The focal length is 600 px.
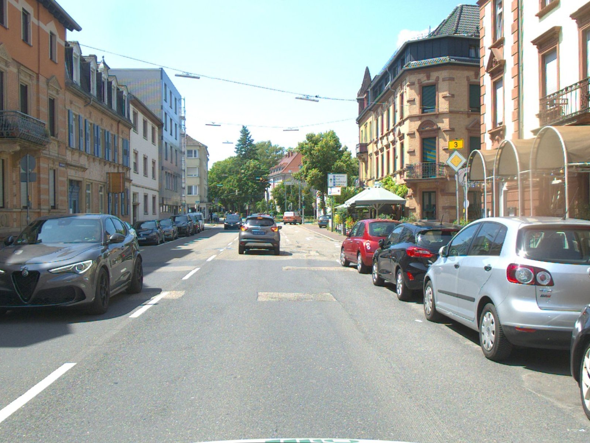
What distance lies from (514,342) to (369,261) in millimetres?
10399

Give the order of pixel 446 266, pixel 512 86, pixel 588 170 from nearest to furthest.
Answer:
pixel 446 266 < pixel 588 170 < pixel 512 86

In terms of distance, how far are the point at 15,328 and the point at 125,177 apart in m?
30.8

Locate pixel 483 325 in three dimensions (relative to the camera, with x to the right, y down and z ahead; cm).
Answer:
(224, 117, 714)

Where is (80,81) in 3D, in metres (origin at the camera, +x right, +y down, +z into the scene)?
(-11.64, -7.27, 32.06)

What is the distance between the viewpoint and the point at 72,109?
30808 mm

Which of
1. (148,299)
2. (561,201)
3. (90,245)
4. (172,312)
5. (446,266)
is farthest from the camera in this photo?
(561,201)

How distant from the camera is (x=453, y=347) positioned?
7284 mm

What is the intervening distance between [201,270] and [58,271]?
301 inches

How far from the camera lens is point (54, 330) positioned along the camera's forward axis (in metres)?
8.30

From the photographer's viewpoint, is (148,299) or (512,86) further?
(512,86)

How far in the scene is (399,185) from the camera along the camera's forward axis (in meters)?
43.7

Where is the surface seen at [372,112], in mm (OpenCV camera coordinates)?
(7254, -9774, 55938)

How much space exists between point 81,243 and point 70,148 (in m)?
22.0

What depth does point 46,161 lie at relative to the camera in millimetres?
27163

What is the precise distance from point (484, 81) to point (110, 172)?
2400cm

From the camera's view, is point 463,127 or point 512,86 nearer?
point 512,86

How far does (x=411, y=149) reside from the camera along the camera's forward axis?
41025 mm

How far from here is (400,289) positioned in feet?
38.3

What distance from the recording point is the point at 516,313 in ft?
20.9

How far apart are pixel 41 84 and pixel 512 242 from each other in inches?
987

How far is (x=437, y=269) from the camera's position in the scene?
30.1 ft

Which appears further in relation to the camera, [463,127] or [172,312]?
[463,127]
